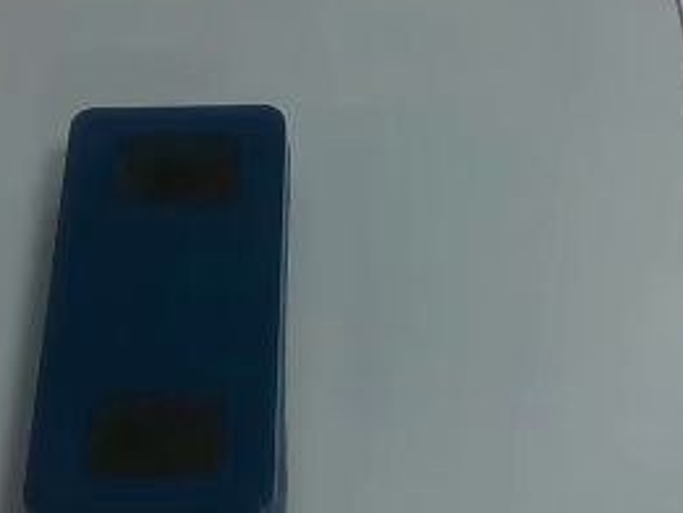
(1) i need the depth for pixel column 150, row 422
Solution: About 36.7 centimetres
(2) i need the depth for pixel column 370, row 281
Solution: About 41.8 centimetres
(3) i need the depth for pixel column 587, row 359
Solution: About 40.2 centimetres
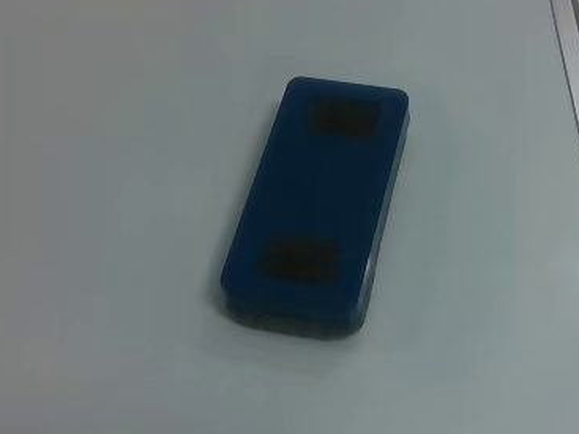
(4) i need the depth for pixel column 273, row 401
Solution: About 37.7 centimetres
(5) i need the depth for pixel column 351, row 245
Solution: About 38.6 centimetres
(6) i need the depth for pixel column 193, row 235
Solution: About 43.0 centimetres
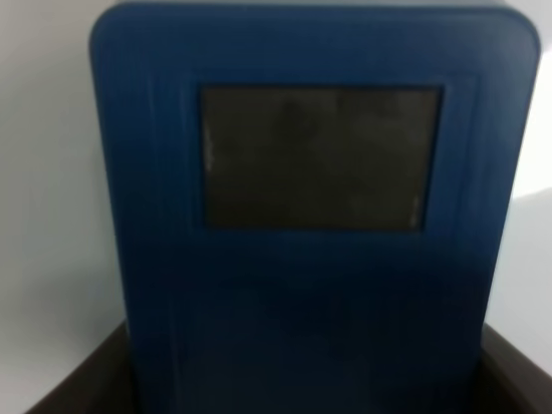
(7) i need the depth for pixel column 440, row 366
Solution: About 9.3 centimetres
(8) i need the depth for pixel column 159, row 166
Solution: About 8.0 centimetres
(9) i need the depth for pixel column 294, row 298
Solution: About 8.8 centimetres
